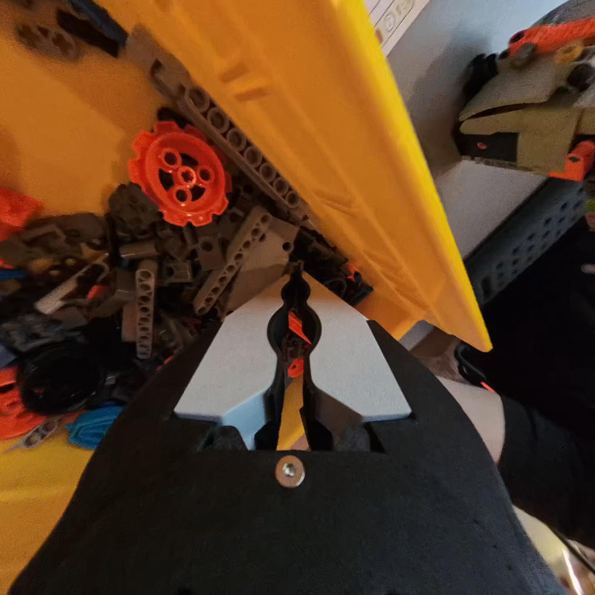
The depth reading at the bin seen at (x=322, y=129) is 6 centimetres.
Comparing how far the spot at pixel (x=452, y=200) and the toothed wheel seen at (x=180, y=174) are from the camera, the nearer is the toothed wheel seen at (x=180, y=174).
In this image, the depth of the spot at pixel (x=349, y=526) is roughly 4 centimetres.
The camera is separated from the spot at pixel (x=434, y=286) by 11 centimetres.
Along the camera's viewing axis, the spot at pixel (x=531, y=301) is 32 centimetres out.
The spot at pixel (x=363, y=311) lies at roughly 22 centimetres from the camera.
